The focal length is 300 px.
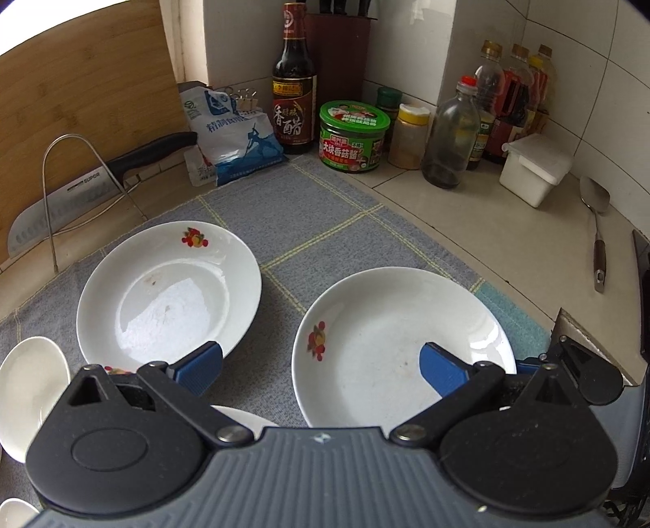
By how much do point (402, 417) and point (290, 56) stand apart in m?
0.449

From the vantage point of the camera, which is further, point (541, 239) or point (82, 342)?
point (541, 239)

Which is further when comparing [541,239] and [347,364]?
[541,239]

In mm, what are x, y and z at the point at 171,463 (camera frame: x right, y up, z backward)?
(-30, -39, -44)

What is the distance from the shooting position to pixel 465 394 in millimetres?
73

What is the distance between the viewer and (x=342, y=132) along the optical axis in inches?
15.28

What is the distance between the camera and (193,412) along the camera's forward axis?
0.066 m

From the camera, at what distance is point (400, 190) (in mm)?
414

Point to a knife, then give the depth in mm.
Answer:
(81, 187), 270 mm

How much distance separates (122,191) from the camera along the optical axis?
313 mm

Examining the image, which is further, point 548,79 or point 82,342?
point 548,79

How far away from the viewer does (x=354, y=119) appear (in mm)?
391

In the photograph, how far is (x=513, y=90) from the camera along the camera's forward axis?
0.409 meters

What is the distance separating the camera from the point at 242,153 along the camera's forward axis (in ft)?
1.266

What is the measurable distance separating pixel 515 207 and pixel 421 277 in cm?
29.1

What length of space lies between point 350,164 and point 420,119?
0.127 m

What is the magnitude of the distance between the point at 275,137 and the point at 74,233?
329mm

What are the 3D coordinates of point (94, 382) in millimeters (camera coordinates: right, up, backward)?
(-74, -37, -71)
